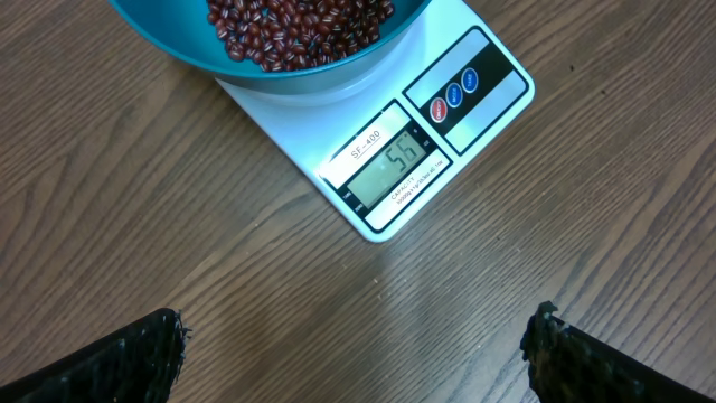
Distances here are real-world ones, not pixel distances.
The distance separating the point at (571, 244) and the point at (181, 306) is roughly 262 mm.
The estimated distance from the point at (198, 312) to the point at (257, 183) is 93 mm.
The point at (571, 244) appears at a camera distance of 243 mm.
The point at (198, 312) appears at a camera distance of 236 mm.
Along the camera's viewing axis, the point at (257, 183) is 244 mm out.
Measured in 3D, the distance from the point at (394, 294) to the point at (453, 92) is 136 mm.
